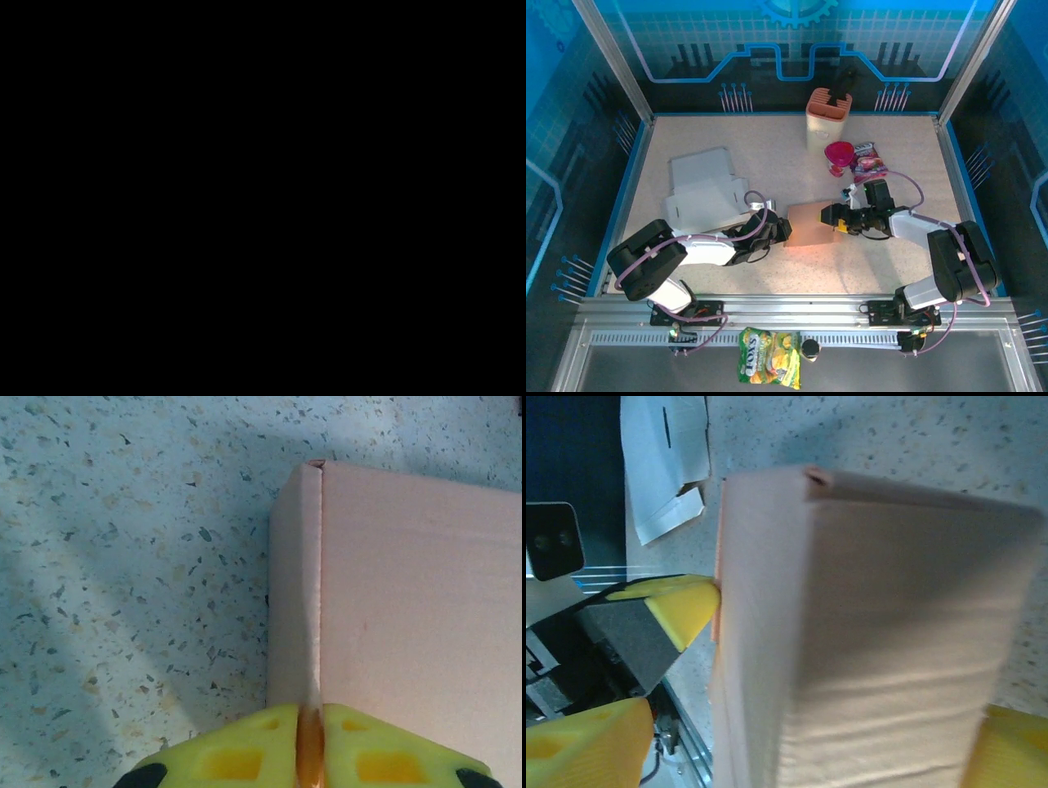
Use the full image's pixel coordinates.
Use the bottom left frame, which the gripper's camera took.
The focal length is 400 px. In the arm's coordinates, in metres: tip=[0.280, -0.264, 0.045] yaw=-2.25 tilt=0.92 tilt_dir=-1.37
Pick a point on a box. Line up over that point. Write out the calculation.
Box: pixel (467, 623)
Spot straight below the gripper: (235, 711)
Error right in the image ≈ 0.059 m
Error up in the image ≈ 0.027 m
Image right, in the arm's axes = (cos(yaw), sin(yaw)) = (cos(-2.25), sin(-2.25)) = (-0.628, -0.778)
Image up, in the arm's axes = (-sin(yaw), cos(yaw)) = (0.778, -0.628)
Move = error right × image right + error up × image up = 0.059 × (-0.628, -0.778) + 0.027 × (0.778, -0.628) = (-0.016, -0.063) m
Target = tip + move = (0.280, -0.264) + (-0.016, -0.063) = (0.264, -0.327) m
Length of the move = √((-0.016)² + (-0.063)²) = 0.065 m
Lined up already (within 0.02 m)? 0.065 ≥ 0.02, so no
